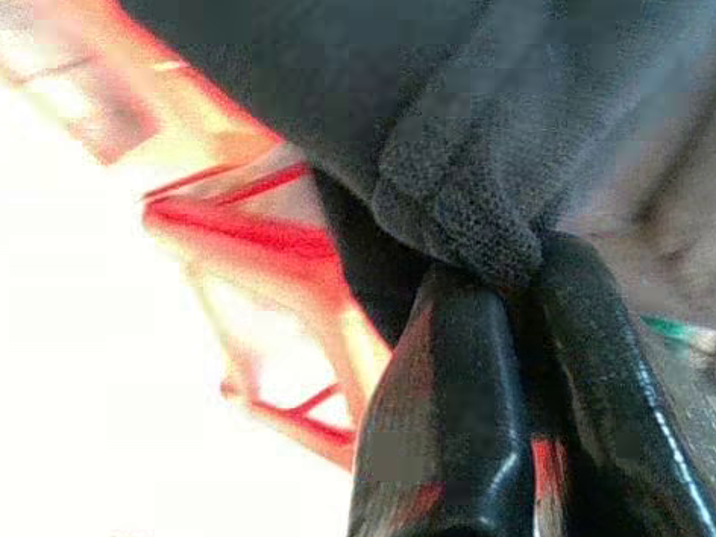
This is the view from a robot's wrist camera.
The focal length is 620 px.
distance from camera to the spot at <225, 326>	83.1 centimetres
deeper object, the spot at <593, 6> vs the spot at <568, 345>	the spot at <593, 6>
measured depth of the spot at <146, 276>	83.7 centimetres
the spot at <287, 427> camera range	79.5 centimetres
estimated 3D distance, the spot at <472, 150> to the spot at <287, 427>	75.7 centimetres
